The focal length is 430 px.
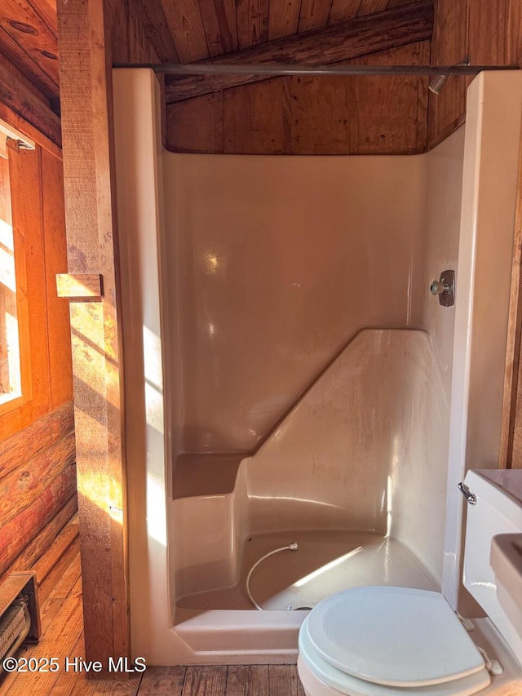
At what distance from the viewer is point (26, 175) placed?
2.16 meters

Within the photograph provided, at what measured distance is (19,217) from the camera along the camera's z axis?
2.10m

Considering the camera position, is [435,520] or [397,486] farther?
[397,486]

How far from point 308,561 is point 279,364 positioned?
3.21ft

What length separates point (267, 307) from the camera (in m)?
2.32

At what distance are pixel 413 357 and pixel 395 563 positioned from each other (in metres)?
0.96

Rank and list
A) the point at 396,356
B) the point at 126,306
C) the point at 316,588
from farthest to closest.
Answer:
the point at 396,356
the point at 316,588
the point at 126,306

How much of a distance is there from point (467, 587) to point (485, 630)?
111mm

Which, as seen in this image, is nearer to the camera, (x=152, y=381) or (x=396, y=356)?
(x=152, y=381)

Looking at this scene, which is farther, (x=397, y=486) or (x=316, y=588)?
(x=397, y=486)

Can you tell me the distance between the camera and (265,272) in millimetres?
2297

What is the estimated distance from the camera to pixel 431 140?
2215mm

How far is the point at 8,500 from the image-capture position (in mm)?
1942

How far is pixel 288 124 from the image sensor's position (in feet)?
7.64

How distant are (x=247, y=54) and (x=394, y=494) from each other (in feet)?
7.96

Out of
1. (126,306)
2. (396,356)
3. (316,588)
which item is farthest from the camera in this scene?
(396,356)

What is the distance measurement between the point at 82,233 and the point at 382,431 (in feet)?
5.52

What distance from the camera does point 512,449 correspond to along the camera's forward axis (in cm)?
139

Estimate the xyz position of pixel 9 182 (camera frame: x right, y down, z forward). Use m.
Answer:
(-1.17, -0.77, 2.01)

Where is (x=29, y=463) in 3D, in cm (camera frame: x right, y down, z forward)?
(-115, 57, 214)

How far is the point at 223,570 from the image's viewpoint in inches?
71.6

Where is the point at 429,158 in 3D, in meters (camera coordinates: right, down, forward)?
(0.84, -0.94, 2.14)

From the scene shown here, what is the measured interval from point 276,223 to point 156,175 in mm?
978
